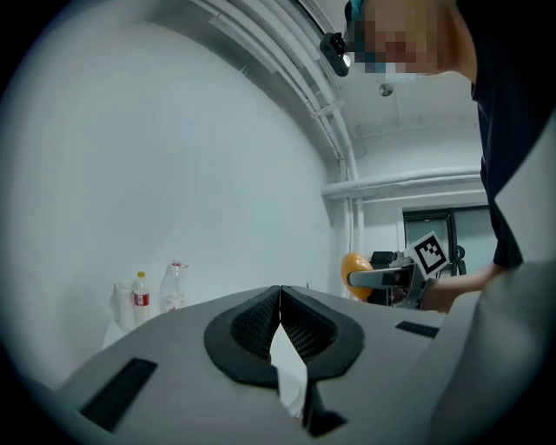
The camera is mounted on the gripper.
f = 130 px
Tell me how far into the scene the point at (303, 127) sits, measured from the camera. 1.69 m
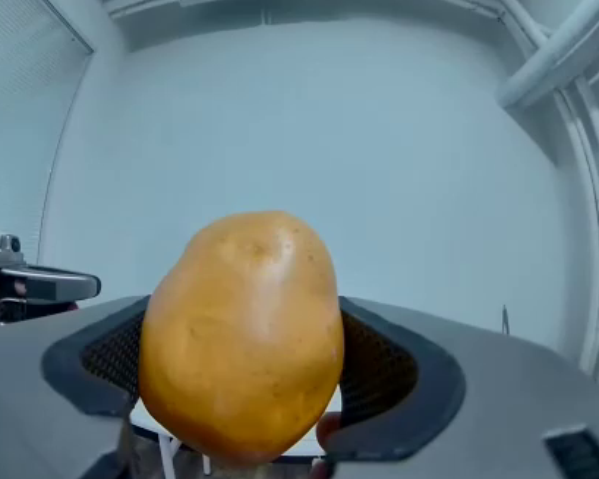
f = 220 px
Tell me how far into the scene the point at (114, 210) sits, measured from the camera. 0.94 m
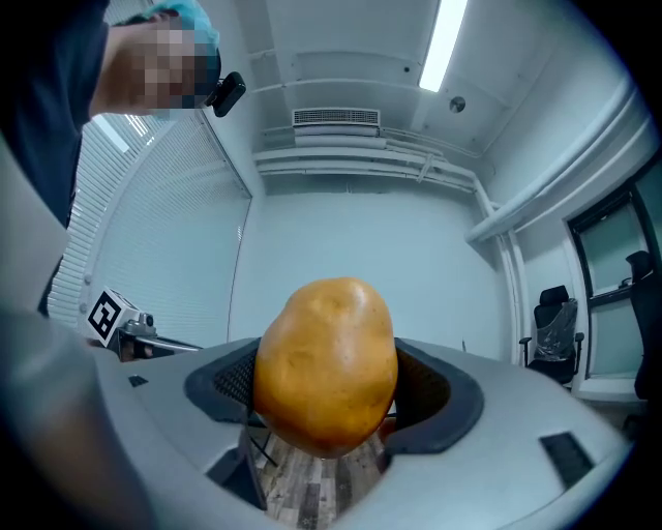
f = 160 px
Tell me how far into the scene the point at (276, 147) sits, measured from the camera. 1.79 m
